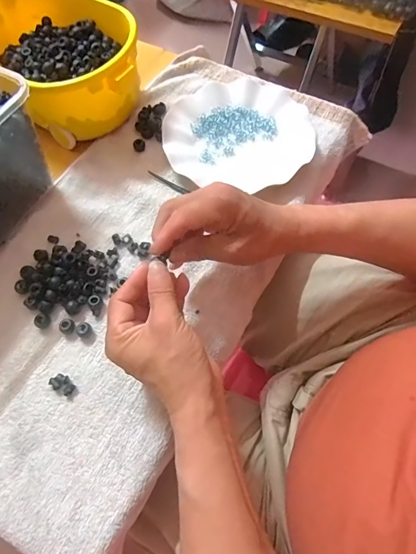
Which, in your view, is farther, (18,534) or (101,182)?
(101,182)

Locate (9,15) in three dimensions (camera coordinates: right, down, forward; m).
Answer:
(-0.273, -0.359, 0.528)

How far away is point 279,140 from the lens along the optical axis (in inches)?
19.67

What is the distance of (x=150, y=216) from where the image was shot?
1.518 feet

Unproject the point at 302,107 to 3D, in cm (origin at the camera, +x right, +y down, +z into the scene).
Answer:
(12.1, -21.9, 50.5)

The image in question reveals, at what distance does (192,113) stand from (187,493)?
17.33 inches

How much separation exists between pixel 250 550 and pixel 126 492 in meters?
0.122

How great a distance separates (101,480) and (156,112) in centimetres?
44.5

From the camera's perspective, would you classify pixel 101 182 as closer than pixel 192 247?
No

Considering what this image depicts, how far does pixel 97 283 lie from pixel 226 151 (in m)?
0.233

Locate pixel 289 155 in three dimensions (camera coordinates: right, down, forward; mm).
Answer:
(100, -150, 483)

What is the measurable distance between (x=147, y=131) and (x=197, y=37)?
126.8 centimetres

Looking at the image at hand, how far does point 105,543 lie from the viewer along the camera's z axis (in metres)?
0.327

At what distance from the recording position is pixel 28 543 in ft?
1.074

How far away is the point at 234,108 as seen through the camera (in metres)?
0.522

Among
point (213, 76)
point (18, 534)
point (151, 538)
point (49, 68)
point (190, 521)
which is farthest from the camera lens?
point (213, 76)

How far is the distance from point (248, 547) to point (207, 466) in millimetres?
58

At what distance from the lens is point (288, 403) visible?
0.423m

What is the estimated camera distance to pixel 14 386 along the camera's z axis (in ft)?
1.264

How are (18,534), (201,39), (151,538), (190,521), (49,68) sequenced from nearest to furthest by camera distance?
(190,521) < (18,534) < (151,538) < (49,68) < (201,39)

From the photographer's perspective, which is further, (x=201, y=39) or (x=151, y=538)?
(x=201, y=39)

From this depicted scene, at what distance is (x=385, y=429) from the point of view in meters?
0.284

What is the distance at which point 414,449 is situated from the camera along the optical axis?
25.7 centimetres
